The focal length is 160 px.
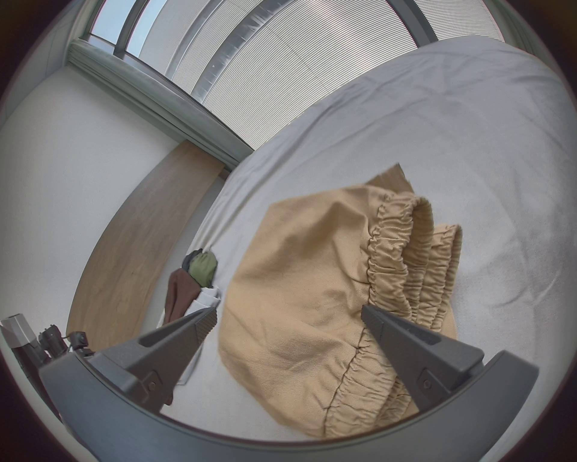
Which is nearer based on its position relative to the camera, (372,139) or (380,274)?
(380,274)

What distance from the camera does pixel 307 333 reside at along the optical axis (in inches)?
3.86

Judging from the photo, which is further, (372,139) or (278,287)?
(372,139)

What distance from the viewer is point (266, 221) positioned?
238mm

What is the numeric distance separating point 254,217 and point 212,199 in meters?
0.838

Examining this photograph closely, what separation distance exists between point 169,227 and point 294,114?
1029 mm

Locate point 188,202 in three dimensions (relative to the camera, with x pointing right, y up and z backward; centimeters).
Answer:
(-64.2, 18.2, -89.6)

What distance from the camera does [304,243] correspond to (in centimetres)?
15.9

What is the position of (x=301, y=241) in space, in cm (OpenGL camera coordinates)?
(1.4, -1.0, -16.0)

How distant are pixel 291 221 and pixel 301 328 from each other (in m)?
0.114

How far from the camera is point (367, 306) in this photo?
0.271 feet

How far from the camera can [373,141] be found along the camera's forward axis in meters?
0.206

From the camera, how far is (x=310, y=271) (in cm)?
13.9

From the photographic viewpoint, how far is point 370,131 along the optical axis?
0.734 feet

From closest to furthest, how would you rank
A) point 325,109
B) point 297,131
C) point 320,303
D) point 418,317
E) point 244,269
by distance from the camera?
point 418,317
point 320,303
point 244,269
point 325,109
point 297,131

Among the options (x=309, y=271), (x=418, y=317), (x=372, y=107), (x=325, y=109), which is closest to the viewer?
(x=418, y=317)

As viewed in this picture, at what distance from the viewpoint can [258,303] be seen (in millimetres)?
145

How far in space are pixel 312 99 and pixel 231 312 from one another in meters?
1.092

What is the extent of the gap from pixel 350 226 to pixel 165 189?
3.597 feet

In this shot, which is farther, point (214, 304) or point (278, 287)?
point (214, 304)

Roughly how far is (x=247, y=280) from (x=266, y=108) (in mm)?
1084

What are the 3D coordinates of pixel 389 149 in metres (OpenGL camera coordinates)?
(0.139, 0.110, -0.175)

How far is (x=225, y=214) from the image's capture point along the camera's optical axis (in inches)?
22.25
